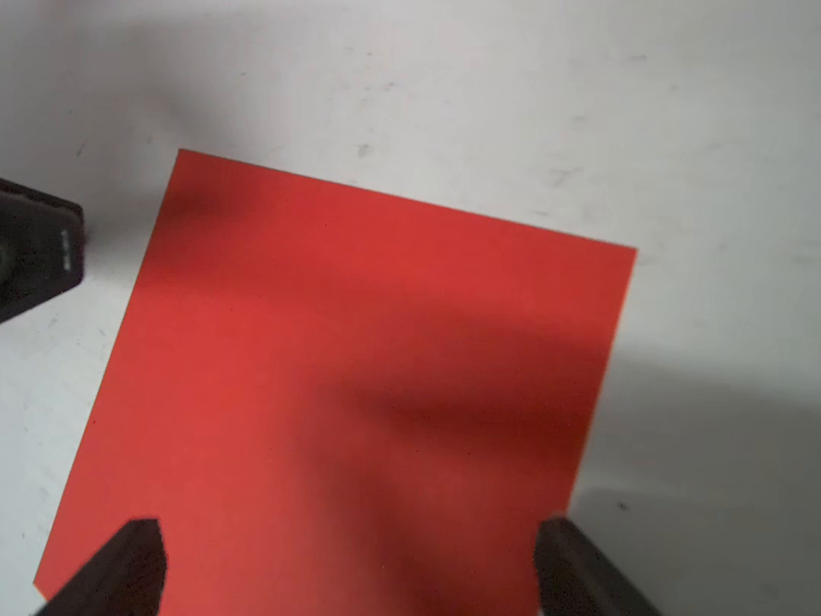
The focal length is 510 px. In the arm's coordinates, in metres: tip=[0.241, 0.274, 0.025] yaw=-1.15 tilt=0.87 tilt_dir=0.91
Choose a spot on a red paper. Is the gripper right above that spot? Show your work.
Red paper: at (343, 408)
Where the gripper would land: (396, 523)
Gap right in the image ≈ -0.013 m
Gap up in the image ≈ 0.022 m
Image right, in the arm's axes = (cos(yaw), sin(yaw)) = (cos(-1.15), sin(-1.15)) = (0.408, -0.913)
Image up, in the arm's axes = (-sin(yaw), cos(yaw)) = (0.913, 0.408)
Move = gap right × image right + gap up × image up = -0.013 × (0.408, -0.913) + 0.022 × (0.913, 0.408) = (0.015, 0.021) m
New position = tip + move = (0.241, 0.274) + (0.015, 0.021) = (0.256, 0.295) m
Length of the move = √(0.015² + 0.021²) = 0.026 m
Lined up (within 0.02 m)? 0.026 ≥ 0.02, so no
